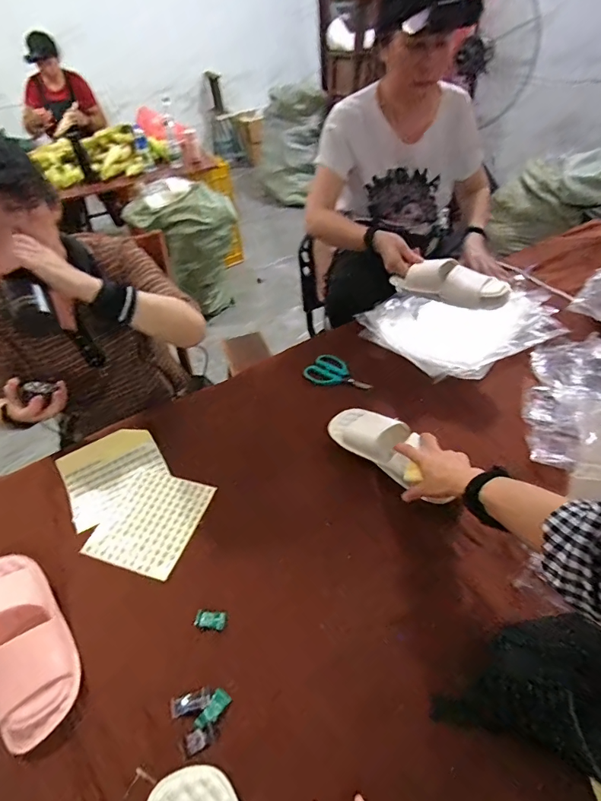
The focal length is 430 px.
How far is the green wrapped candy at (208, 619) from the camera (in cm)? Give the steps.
Opposite edges: (194, 619), (227, 622)
True span across the view ≈ 4.7 cm
Span in the image = √((227 − 194)² + (622 − 619)²) = 33 px
Distance from the camera = focal length × true span ÷ span in the image = 430 × 4.7 ÷ 33 = 61.2 cm
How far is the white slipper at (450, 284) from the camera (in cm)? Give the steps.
Opposite edges: (394, 276), (503, 303)
True span across the view ≈ 23.6 cm
Span in the image = √((503 − 394)² + (303 − 276)²) = 112 px
Distance from the camera = focal length × true span ÷ span in the image = 430 × 23.6 ÷ 112 = 90.6 cm
